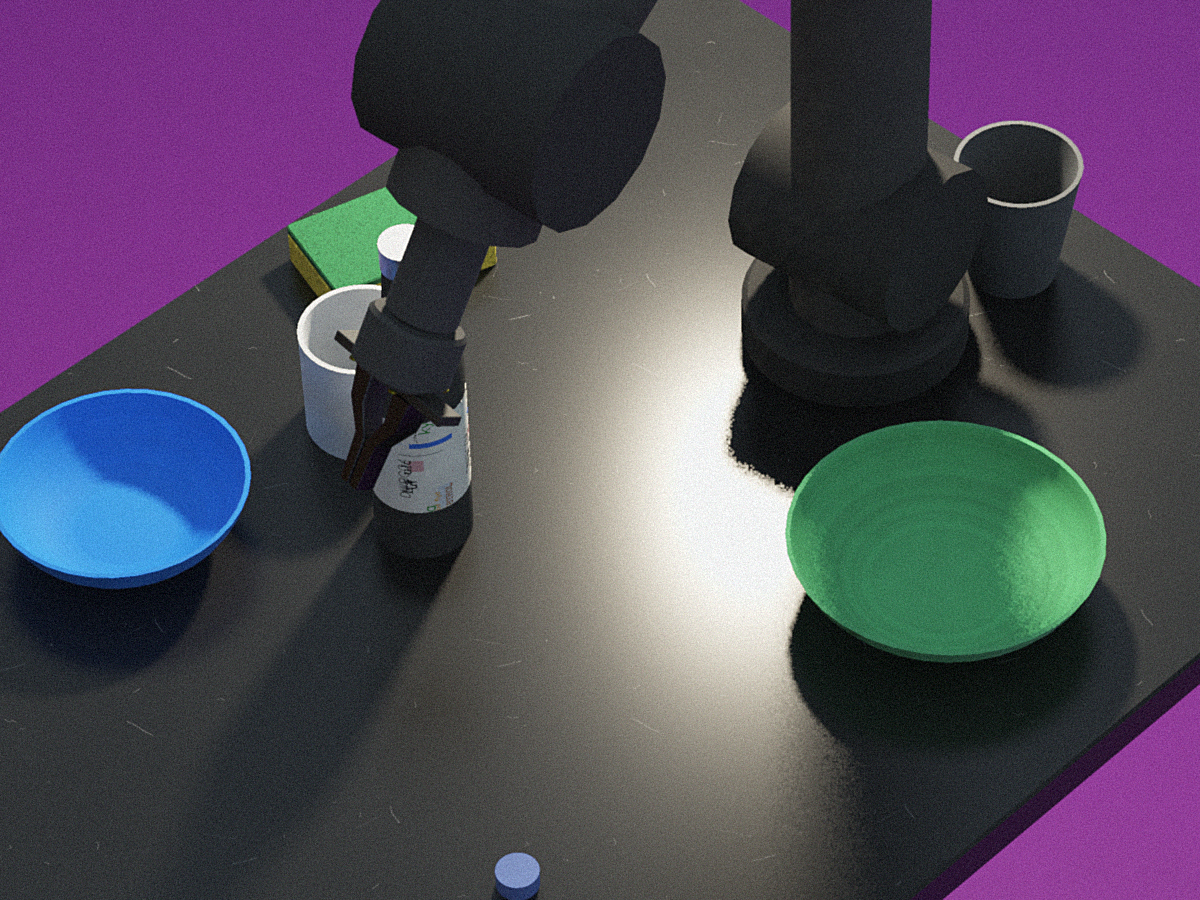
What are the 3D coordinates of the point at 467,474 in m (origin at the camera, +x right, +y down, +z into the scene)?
(-0.079, 0.015, 2.500)

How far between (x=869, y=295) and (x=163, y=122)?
173.7cm

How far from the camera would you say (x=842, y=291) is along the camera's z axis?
8.358ft

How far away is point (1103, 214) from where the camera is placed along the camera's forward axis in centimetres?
402.7

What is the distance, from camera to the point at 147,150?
162.09 inches

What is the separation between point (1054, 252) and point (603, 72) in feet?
2.08

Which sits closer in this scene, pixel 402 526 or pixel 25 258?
pixel 402 526

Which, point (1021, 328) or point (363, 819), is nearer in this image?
point (363, 819)

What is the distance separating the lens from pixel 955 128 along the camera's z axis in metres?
4.12

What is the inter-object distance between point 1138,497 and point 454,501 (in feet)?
1.36

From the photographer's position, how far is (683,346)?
2644mm

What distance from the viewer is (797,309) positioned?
261.0 cm

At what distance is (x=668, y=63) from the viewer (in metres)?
2.83

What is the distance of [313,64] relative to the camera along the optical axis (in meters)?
4.20

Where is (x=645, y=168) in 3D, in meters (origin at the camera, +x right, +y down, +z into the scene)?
(0.030, -0.185, 2.761)

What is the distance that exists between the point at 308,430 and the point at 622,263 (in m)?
0.24
